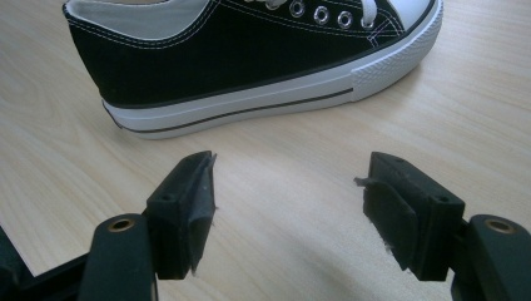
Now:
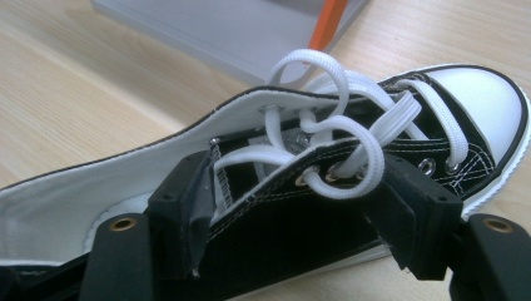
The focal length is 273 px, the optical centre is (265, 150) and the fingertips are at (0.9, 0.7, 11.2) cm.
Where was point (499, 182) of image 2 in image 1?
[408, 42]
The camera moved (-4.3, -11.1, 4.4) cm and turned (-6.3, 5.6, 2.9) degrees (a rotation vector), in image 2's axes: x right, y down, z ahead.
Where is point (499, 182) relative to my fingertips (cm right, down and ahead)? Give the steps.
Match in image 1: (408, 42)
Lens distortion: small
Without the rotation = (408, 42) rotated by (6.3, -5.6, -2.9) degrees = (376, 5)
Parallax in y = 5 - 182 = -177 px
Pixels from centre = 5 - 150 = -145 px
Depth = (focal length × move down - pixels from centre × move ahead) / parallax = (273 × (-11.1) - (-145) × 4.4) / (-177) = (-3030.3 - (-638)) / (-177) = -2392.3 / (-177) = 13.5 cm
Right of the camera = (x - centre x) × depth / focal length = (499 - 265) × 13.5 / 273 = 11.6 cm
Down from the camera = (y - centre y) × depth / focal length = (182 - 150) × 13.5 / 273 = 1.6 cm
From the fingertips = (right, down, depth) - fingertips = (11.6, 1.6, 13.5) - (0.9, 0.7, 11.2) = (10.7, 0.9, 2.3) cm
Between the fingers? no
